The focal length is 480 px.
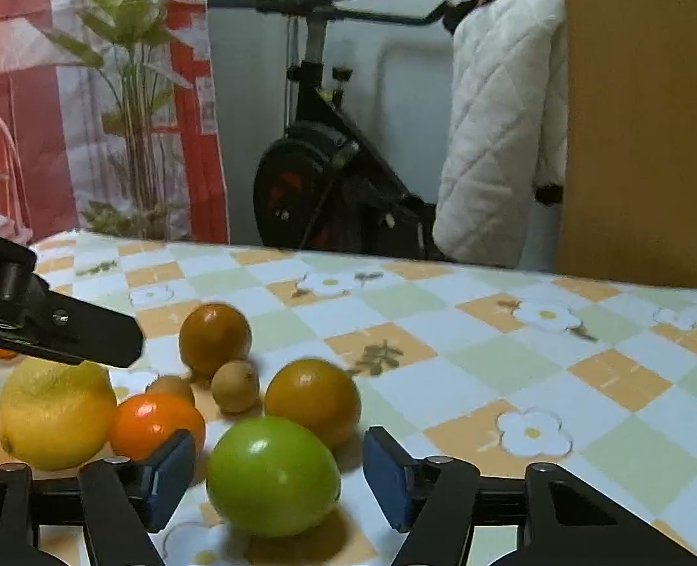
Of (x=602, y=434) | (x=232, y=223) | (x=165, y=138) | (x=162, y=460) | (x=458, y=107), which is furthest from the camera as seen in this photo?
(x=232, y=223)

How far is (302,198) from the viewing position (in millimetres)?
1329

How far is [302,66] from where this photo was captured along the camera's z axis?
1.210 metres

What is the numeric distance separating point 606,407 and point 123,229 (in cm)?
105.1

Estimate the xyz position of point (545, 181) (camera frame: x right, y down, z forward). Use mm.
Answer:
(323, -168, 722)

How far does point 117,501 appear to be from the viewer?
0.070 metres

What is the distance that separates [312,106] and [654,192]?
968mm

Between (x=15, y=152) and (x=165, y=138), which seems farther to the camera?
(x=165, y=138)

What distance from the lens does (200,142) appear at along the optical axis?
3.632 ft

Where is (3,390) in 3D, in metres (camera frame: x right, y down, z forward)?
(-0.161, 0.048, 0.178)

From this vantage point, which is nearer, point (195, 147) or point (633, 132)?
point (633, 132)

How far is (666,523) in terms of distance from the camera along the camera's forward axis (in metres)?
0.154

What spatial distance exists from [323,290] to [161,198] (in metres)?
0.829

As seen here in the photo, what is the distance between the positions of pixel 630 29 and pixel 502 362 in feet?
1.398

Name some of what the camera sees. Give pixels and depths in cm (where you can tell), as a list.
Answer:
- green fruit [273,475]: 15.1 cm
- large lemon [55,413]: 17.4 cm
- bright orange mandarin [155,426]
- table [589,340]: 30.4 cm

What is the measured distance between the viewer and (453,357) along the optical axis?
0.952ft

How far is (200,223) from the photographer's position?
115.9 centimetres

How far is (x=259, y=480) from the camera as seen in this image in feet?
0.493
